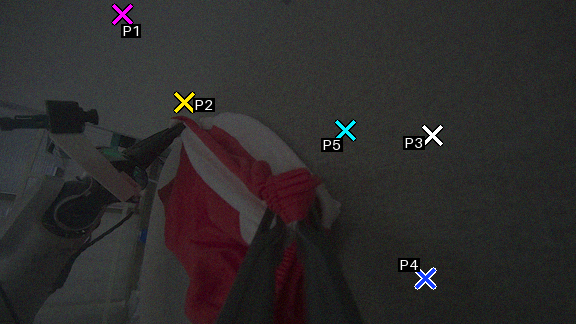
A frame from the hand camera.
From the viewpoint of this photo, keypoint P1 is 20 in away.
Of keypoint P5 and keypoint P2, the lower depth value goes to keypoint P5.
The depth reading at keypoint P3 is 4 in.
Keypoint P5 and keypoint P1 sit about 26 in from each other.
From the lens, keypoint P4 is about 4 in away.
